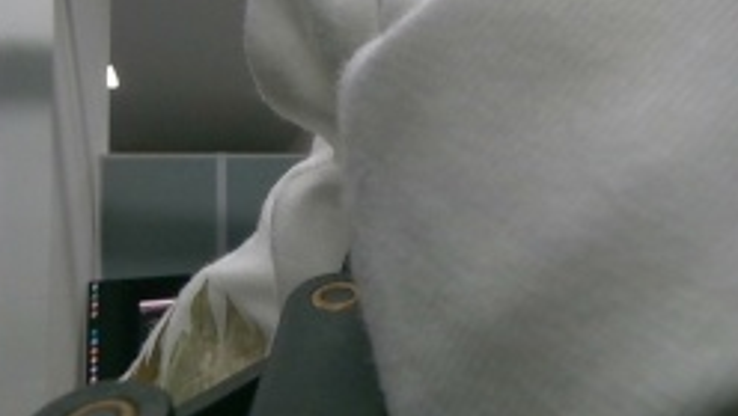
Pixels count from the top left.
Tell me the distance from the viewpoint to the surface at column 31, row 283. The camera is 1328 millimetres from the surface at column 31, row 283.
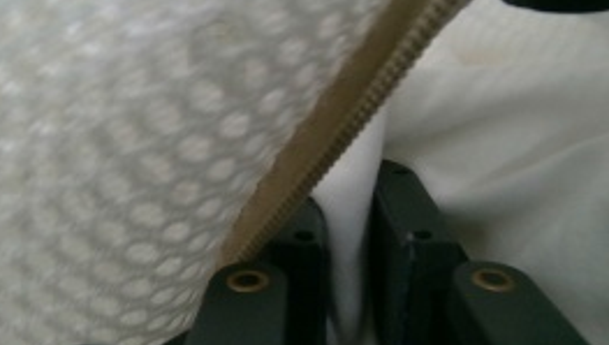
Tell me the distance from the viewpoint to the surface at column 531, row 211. The camera is 126 millimetres from the surface at column 531, row 211.
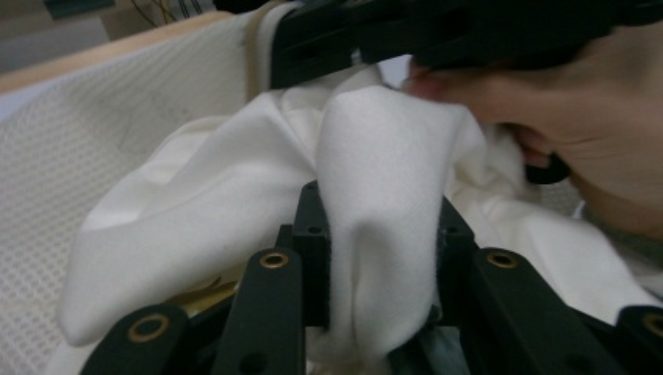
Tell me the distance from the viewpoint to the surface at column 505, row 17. The camera is 109 millimetres from the surface at column 505, row 17.
